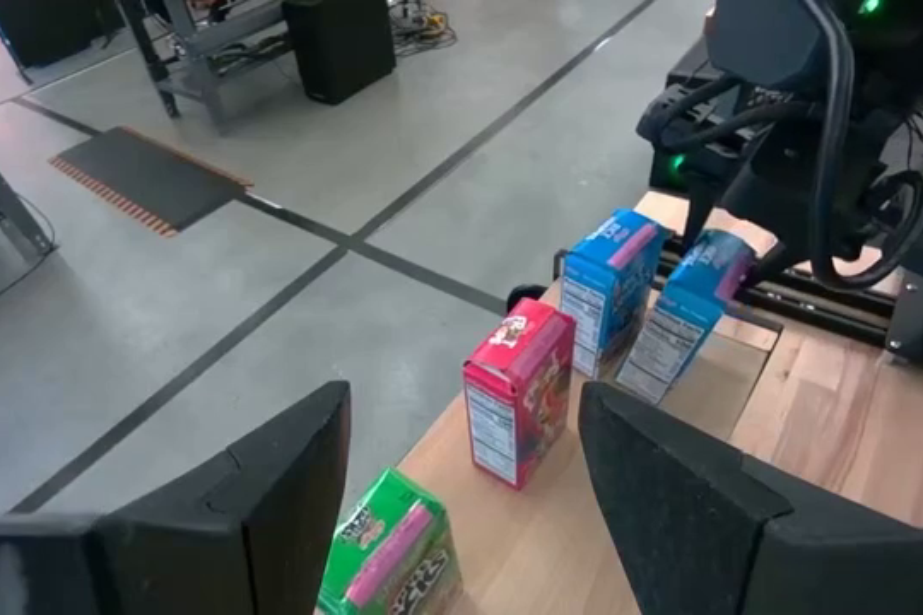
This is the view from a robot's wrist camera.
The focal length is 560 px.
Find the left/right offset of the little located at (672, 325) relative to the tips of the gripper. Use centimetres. Right: 16.1 cm.
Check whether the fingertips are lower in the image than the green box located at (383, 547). No.
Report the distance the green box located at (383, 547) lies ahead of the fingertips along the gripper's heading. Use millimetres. About 112 mm.
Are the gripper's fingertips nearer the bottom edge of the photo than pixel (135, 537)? No.
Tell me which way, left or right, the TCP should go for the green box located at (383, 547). Left.
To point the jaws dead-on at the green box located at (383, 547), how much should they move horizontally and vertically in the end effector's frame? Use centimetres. Left: 2.9 cm, then down: 14.0 cm.
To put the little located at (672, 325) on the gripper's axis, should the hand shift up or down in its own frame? Down.
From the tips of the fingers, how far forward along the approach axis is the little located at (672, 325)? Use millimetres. About 258 mm.
